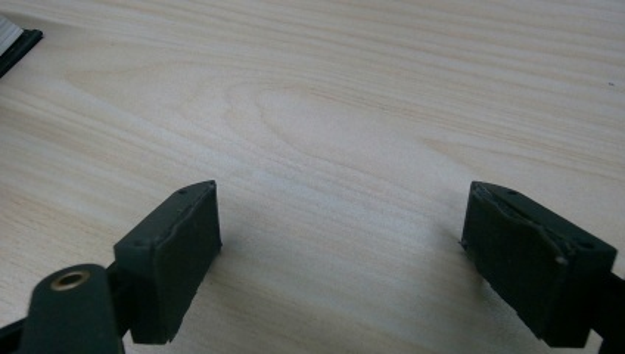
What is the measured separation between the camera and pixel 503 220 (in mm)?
74

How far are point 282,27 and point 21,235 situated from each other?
5.33 inches

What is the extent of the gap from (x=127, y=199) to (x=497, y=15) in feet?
0.62

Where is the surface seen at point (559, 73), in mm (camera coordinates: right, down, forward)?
(111, -47, 142)

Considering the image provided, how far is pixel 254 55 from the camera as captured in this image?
14.8cm

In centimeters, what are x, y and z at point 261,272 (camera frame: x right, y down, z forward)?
(-1.5, 2.9, 9.9)

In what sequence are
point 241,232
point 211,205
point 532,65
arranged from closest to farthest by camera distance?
point 211,205 → point 241,232 → point 532,65

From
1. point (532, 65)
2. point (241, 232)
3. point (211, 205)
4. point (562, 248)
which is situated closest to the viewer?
point (562, 248)

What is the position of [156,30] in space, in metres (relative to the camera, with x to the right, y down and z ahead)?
(-0.077, -0.073, 0.158)

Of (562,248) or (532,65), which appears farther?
(532,65)

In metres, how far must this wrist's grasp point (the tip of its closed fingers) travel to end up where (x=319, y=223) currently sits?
0.01

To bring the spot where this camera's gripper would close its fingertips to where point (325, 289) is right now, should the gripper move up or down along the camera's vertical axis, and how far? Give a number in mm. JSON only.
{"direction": "down", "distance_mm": 26}

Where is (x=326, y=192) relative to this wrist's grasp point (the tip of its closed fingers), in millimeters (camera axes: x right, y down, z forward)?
(-4, -3, 1)

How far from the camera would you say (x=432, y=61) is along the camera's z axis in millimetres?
146

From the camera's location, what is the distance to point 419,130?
12.6cm

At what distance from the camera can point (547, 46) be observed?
0.15 metres

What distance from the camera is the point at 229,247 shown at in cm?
10.3

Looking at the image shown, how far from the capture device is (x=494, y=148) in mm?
122

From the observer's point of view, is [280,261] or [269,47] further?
[269,47]

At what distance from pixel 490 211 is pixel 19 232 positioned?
145 millimetres

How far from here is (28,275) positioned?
0.10 metres

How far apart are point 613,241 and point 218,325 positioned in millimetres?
127

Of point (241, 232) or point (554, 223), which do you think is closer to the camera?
point (554, 223)

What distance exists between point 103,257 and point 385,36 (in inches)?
5.85

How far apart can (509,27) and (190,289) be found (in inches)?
7.16

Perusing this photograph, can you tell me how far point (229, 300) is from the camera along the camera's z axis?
0.10m

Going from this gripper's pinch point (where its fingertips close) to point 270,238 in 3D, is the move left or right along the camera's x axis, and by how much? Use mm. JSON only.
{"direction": "left", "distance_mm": 22}
